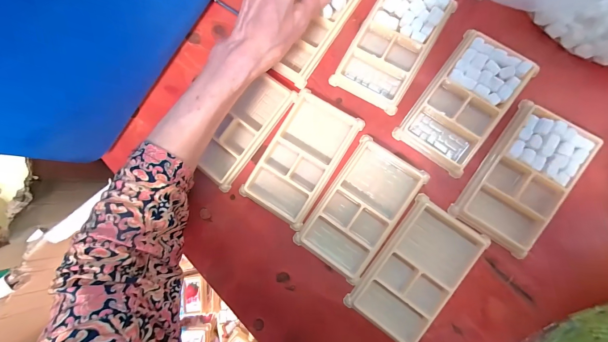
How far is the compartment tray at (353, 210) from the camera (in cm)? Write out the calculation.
Endpoints: (396, 155), (322, 260)
Real size ~ 13.5 cm
Apparent size = sqrt((396 - 322)**2 + (260 - 155)**2) = 128 px
Focal length ~ 270 px
Depth = focal length * real size / apparent size = 270 * 13.5 / 128 = 28.5 cm
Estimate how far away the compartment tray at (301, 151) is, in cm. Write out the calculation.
Endpoints: (334, 106), (269, 210)
Real size ~ 13.5 cm
Apparent size = sqrt((334 - 269)**2 + (210 - 106)**2) = 123 px
Depth = focal length * real size / apparent size = 270 * 13.5 / 123 = 29.6 cm
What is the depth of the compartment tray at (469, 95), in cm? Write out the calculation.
Endpoints: (507, 47), (426, 157)
Real size ~ 14.0 cm
Apparent size = sqrt((507 - 426)**2 + (157 - 47)**2) = 137 px
Depth = focal length * real size / apparent size = 270 * 14.0 / 137 = 27.6 cm
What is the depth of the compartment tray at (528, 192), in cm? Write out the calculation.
Endpoints: (564, 119), (485, 234)
Real size ~ 13.6 cm
Apparent size = sqrt((564 - 485)**2 + (234 - 119)**2) = 140 px
Depth = focal length * real size / apparent size = 270 * 13.6 / 140 = 26.2 cm
